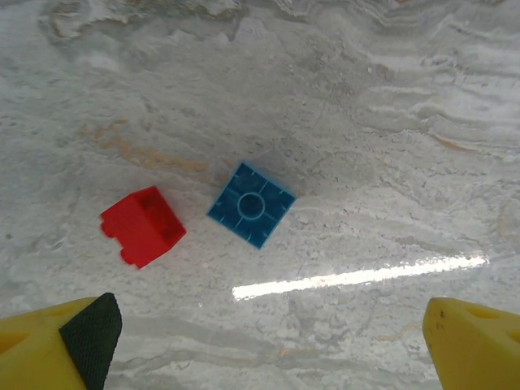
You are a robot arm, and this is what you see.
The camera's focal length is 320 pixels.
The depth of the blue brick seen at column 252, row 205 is 6 inches.
